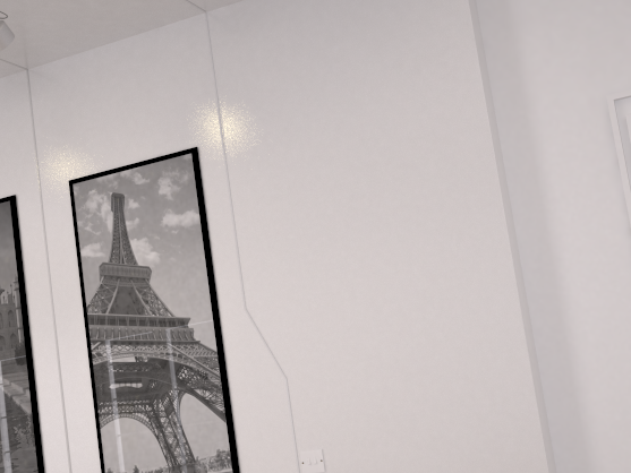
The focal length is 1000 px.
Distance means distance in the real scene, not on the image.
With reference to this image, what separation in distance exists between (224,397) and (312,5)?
6.35ft

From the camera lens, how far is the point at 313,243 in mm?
4734

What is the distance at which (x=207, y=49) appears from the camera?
16.6 feet

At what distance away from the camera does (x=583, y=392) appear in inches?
170

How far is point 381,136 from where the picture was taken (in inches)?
183

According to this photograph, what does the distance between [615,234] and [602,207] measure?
13cm

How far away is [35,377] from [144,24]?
1925 mm

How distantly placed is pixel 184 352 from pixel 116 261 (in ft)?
2.02

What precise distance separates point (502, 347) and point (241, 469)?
140 cm

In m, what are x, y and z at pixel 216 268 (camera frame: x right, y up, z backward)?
(-0.48, -0.16, -4.94)

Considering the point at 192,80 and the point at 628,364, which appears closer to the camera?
the point at 628,364

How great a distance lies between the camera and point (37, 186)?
5432 mm

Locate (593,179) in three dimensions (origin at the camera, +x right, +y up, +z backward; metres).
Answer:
(1.22, 0.25, -4.39)

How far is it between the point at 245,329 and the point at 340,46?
1.42 meters

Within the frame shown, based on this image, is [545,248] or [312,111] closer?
[545,248]

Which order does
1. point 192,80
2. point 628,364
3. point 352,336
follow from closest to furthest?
point 628,364, point 352,336, point 192,80

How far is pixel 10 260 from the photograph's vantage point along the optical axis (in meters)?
5.44

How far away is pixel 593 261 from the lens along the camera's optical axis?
14.3 feet

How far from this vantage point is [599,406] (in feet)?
14.1

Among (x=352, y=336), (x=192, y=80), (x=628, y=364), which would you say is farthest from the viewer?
(x=192, y=80)

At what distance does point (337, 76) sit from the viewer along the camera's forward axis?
15.6ft

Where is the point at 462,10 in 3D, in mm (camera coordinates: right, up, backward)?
(665, 1019, -4543)

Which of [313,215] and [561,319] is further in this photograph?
[313,215]
